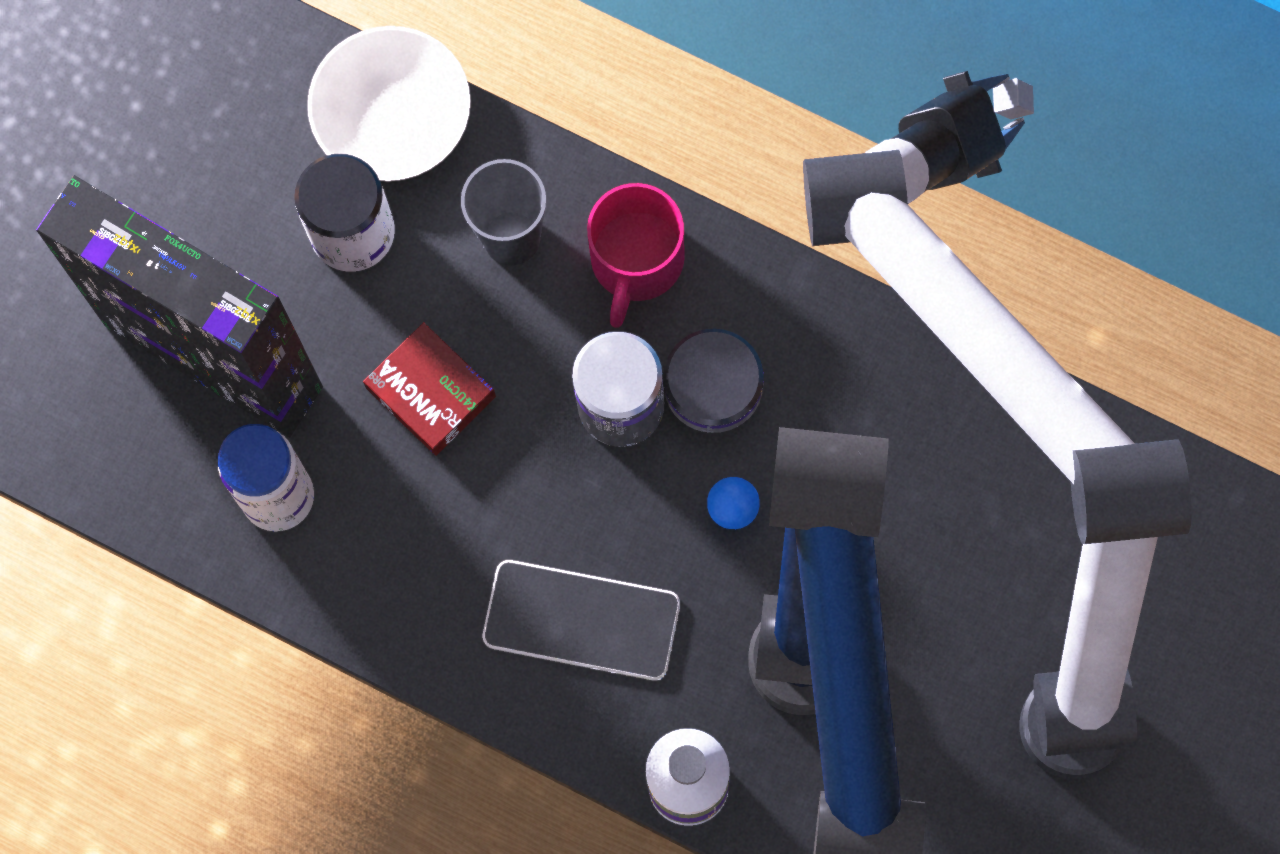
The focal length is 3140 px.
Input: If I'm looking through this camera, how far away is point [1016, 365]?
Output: Approximately 222 centimetres.
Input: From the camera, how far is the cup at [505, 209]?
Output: Approximately 272 centimetres.
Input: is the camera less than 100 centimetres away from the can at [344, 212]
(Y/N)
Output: N.
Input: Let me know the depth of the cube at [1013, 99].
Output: Approximately 256 centimetres.
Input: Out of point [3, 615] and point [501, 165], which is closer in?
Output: Point [501, 165].
